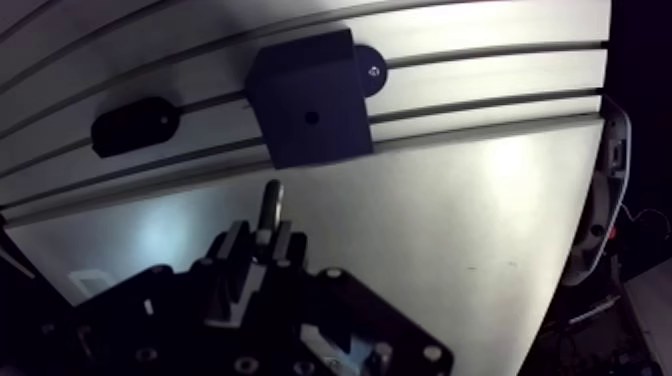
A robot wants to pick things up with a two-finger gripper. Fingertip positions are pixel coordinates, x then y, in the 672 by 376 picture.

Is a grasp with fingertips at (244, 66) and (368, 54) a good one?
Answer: Yes

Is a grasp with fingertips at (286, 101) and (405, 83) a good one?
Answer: No

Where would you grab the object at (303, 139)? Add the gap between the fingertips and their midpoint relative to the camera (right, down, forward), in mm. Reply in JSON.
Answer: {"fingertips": [[248, 54], [372, 76]], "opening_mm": 90, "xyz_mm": [-15, -95, 260]}

